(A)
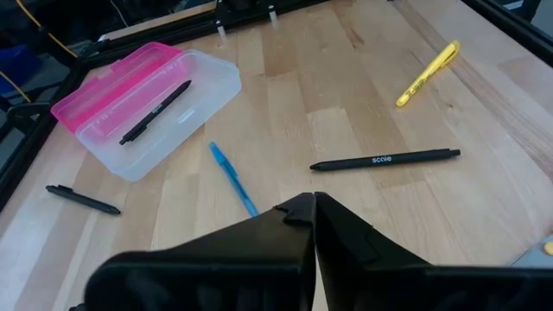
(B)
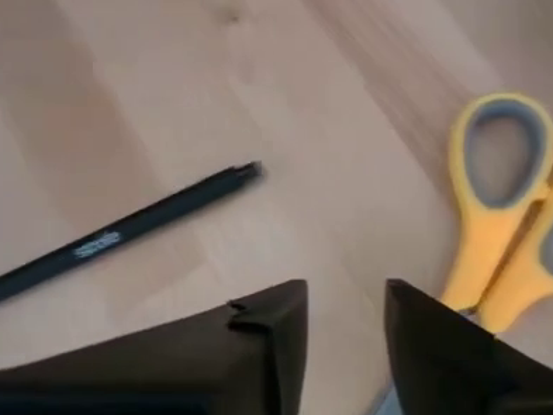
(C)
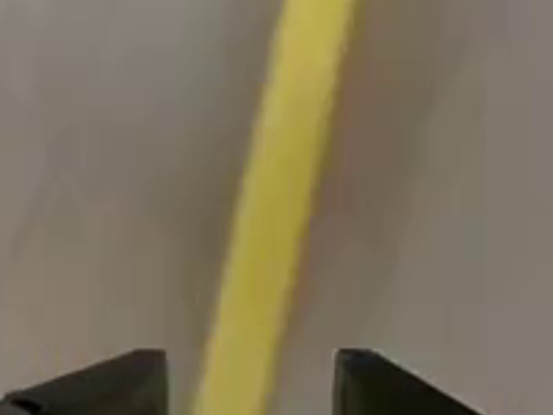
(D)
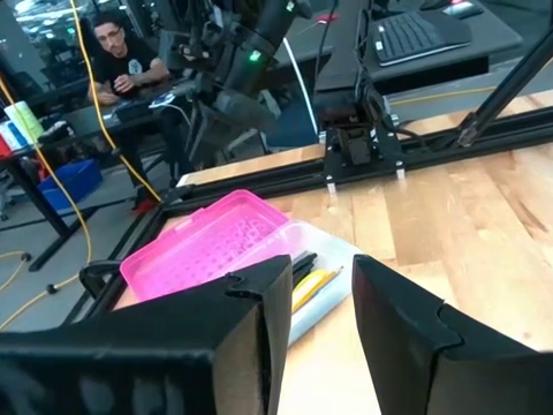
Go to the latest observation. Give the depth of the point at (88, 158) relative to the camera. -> The depth is 139.0 inches.
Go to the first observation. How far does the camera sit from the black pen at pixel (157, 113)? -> I'd estimate 16.3 inches.
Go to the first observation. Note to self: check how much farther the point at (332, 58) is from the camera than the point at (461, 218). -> 7.1 inches.
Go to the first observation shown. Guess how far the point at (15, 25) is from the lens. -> That's 59.0 inches.
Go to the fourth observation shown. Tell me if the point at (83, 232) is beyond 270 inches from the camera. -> no
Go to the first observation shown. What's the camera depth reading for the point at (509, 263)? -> Looks like 8.3 inches.
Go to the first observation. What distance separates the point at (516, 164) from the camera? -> Depth: 10.0 inches.
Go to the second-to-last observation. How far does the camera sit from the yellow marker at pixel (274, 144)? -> 5.1 inches from the camera.
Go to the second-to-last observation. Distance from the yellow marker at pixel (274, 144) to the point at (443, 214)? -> approx 1.0 inches
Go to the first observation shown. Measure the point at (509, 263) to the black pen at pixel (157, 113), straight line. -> Best guess: 17.2 inches.
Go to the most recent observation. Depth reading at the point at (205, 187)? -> Close to 28.0 inches.
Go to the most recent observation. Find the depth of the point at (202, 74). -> It's 15.1 inches away.
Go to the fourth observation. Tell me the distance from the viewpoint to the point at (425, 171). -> Somewhere near 22.2 inches.
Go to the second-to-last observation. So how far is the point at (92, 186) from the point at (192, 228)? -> Best guess: 0.6 inches.
